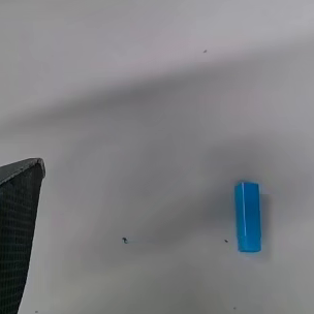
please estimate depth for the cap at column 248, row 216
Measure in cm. The camera is 20 centimetres from the cap at column 248, row 216.
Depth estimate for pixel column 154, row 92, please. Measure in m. Looks like 0.22 metres.
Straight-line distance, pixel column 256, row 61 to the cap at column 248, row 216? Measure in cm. 11 centimetres or so.
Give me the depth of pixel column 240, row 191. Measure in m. I'd estimate 0.20 metres.
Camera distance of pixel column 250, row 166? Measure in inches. The depth is 9 inches.
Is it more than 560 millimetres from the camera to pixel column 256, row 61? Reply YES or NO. NO.
